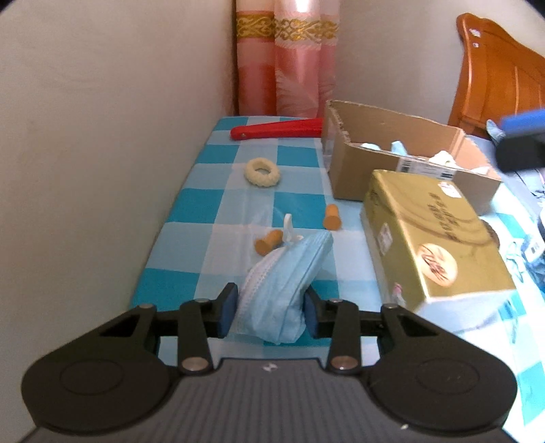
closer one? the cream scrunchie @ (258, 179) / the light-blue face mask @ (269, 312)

light-blue face mask

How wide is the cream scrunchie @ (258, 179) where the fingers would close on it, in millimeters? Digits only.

41

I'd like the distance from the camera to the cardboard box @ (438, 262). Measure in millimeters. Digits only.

131

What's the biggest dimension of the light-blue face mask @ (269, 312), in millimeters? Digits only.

63

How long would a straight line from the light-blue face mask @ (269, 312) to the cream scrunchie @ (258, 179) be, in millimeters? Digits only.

180

